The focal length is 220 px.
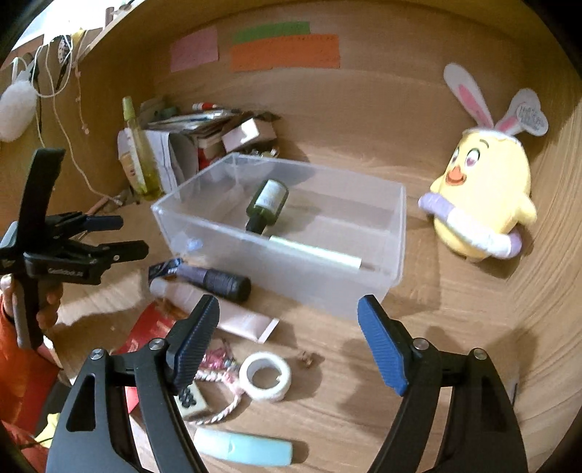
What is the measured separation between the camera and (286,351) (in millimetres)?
178

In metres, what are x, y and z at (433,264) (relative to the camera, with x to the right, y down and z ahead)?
(0.186, 0.030, 0.241)

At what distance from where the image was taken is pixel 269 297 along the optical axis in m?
0.222

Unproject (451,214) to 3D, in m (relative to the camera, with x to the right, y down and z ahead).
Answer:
(0.179, -0.030, 0.196)

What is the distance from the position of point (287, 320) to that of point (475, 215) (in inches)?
9.13

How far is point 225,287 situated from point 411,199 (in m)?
0.342

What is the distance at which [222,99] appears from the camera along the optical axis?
0.385m

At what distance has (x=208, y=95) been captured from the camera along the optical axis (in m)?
0.387

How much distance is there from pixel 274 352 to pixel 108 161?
533 mm

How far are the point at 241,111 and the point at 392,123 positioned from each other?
0.286 meters

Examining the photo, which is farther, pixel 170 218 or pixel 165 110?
pixel 165 110

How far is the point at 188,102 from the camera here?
0.413m

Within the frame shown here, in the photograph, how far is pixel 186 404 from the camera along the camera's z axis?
12.5 cm

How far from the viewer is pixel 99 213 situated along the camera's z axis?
0.377m

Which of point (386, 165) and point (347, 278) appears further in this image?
point (386, 165)

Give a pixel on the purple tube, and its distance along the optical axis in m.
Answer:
(215, 278), 0.211 m

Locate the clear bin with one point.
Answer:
[363, 291]

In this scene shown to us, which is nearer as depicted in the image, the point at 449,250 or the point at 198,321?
the point at 198,321

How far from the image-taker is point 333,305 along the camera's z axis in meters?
0.191
